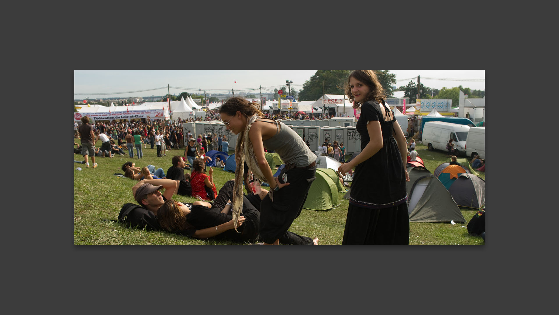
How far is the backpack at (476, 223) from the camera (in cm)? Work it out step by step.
Opposite edges: (479, 210), (479, 235)
Physical size ≈ 37.0 cm
Apparent size = 235 − 210 = 25 px
Focal length ≈ 370 px
Distance from the camera = focal length × physical size / apparent size = 370 × 37.0 / 25 = 547.6 cm
